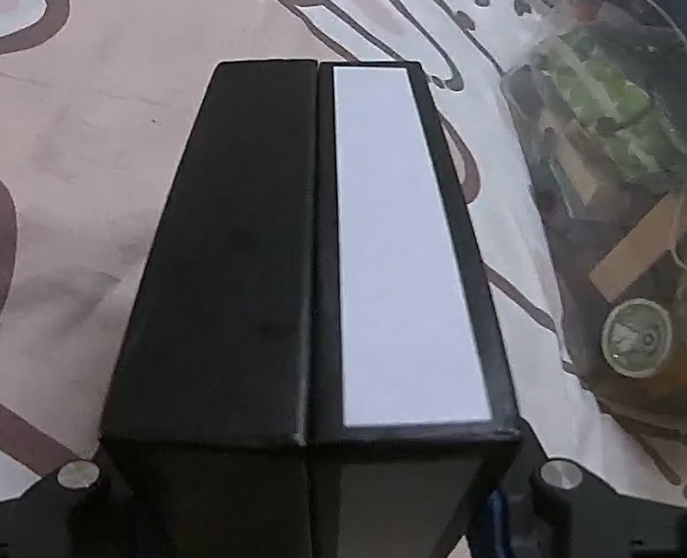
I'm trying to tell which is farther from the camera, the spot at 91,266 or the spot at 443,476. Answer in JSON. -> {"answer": "spot at 91,266"}
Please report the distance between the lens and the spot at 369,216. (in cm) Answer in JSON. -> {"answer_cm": 8.7}
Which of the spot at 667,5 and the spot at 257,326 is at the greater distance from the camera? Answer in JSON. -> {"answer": "spot at 667,5"}
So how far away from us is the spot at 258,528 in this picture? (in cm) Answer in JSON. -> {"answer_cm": 8.1}
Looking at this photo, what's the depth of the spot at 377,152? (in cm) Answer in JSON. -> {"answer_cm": 9.9}
